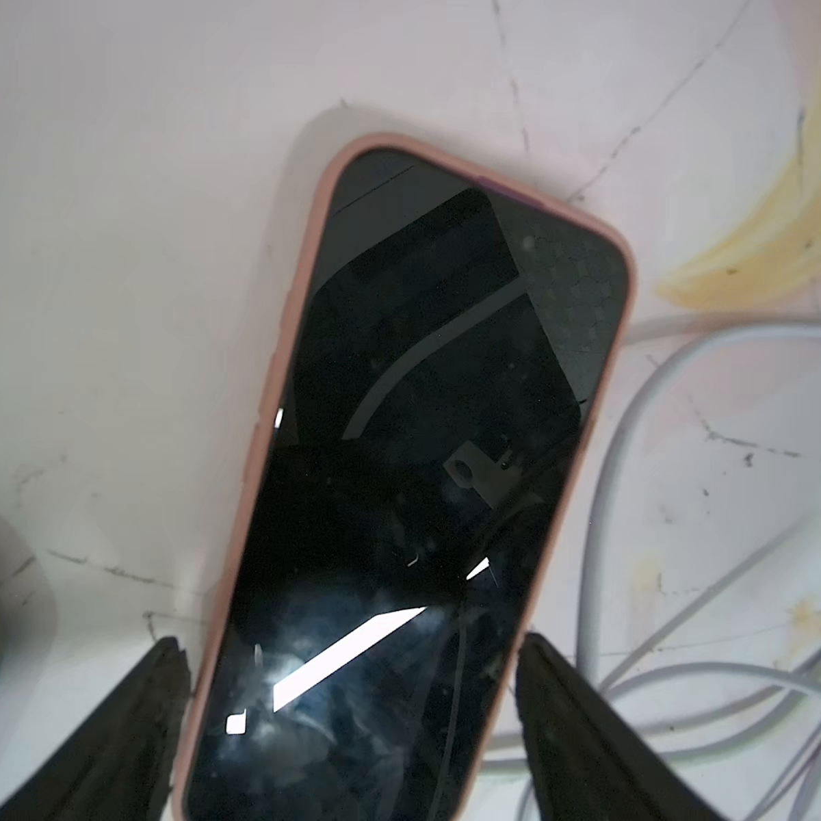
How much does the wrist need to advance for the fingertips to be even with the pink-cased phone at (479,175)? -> around 33mm
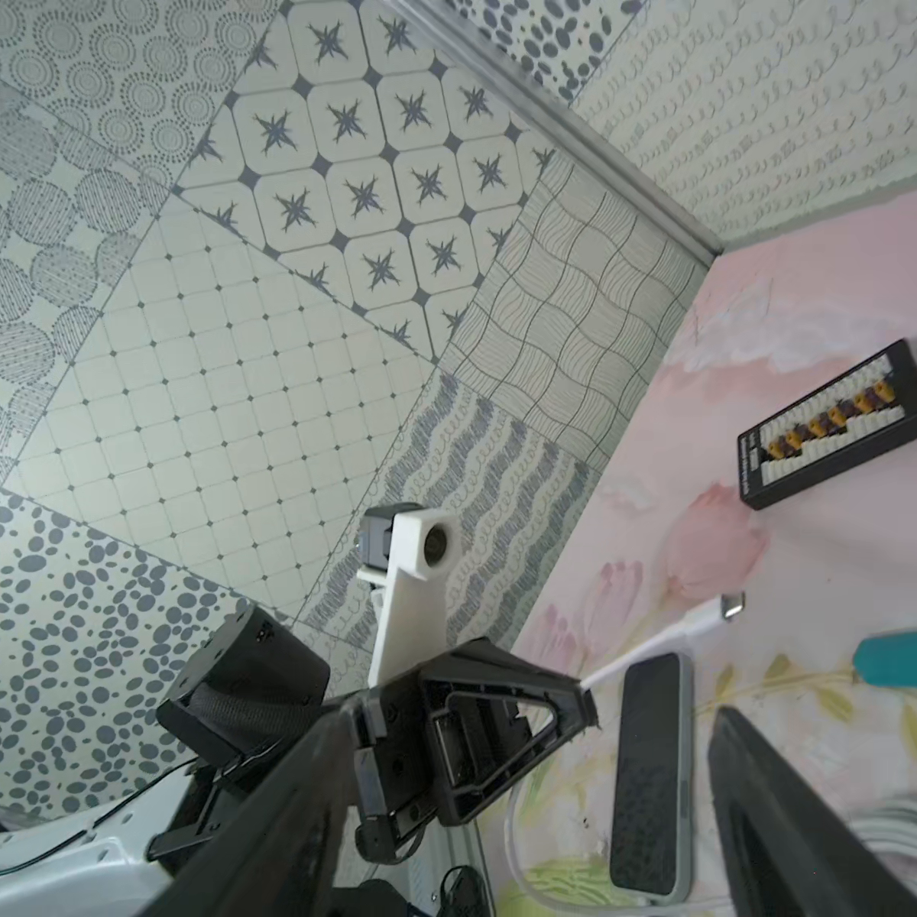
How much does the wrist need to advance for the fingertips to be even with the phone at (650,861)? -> around 130mm
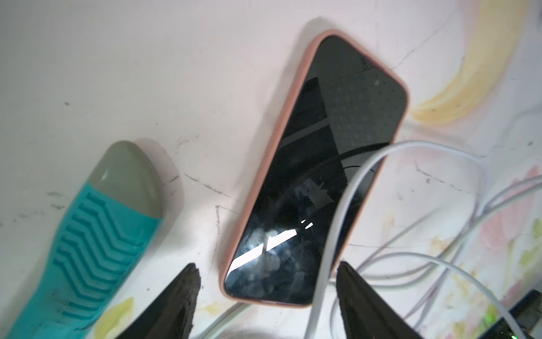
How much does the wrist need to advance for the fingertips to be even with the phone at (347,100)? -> around 42mm
